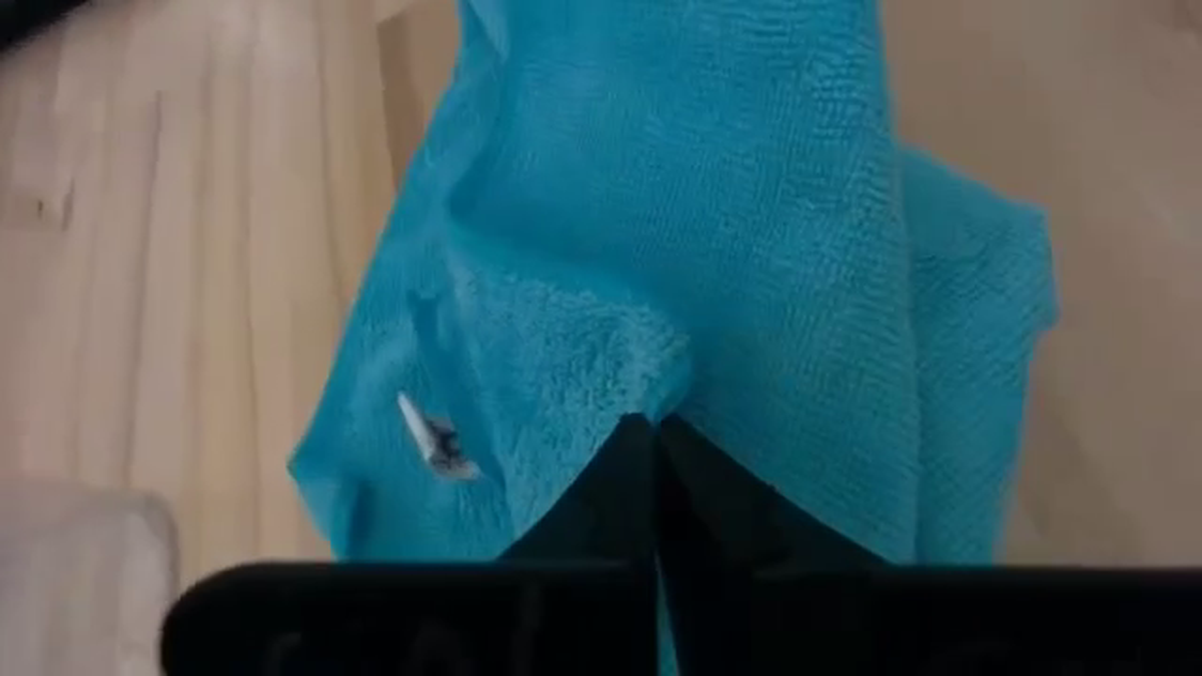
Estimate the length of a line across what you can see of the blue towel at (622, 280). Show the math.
Physical size ≈ 17.0 cm
Opposite edges: (367, 279), (1053, 282)
Size in the image = √((1053 − 367)² + (282 − 279)²) = 686 px
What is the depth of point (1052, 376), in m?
0.129
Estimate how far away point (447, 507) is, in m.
0.152
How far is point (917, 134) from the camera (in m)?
0.156
